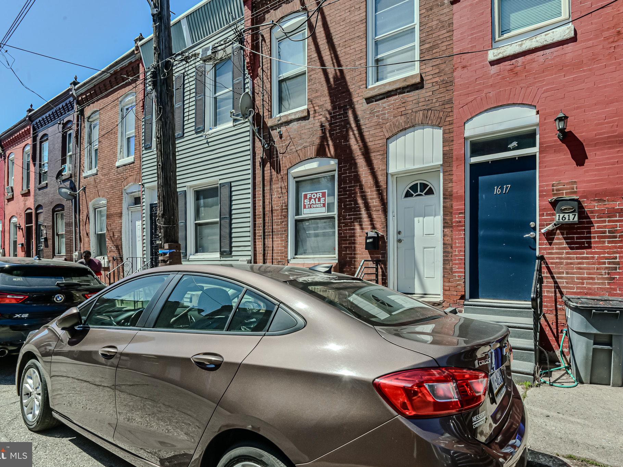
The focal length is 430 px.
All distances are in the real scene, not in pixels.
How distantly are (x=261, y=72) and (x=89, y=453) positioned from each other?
8.42 meters

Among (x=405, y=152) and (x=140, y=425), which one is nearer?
(x=140, y=425)

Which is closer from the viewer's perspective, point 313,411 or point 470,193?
point 313,411

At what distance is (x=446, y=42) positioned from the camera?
23.1 ft

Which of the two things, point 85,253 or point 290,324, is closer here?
point 290,324

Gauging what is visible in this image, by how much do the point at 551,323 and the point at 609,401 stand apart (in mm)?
1507

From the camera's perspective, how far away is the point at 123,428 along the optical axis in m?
2.88

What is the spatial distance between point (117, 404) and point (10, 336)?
3.37m

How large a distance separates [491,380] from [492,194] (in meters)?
4.97

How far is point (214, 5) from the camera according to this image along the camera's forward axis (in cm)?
1074

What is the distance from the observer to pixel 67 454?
11.3 ft

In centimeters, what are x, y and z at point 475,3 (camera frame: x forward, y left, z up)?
(675, -258, 361)

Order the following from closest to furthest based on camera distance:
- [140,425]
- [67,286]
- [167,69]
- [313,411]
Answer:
1. [313,411]
2. [140,425]
3. [67,286]
4. [167,69]

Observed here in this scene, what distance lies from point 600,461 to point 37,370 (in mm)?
4765

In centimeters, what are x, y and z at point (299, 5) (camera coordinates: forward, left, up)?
(897, 25, 478)

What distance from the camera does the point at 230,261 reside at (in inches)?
405

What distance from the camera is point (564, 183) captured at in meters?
5.88

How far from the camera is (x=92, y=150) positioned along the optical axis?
602 inches

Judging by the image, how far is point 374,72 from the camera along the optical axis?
315 inches

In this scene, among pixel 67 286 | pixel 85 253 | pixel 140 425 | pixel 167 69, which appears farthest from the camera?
pixel 85 253

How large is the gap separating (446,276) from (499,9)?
4.21 m

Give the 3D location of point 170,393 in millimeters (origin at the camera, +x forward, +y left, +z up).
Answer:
(2562, 847, -961)

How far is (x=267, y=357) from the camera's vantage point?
224cm
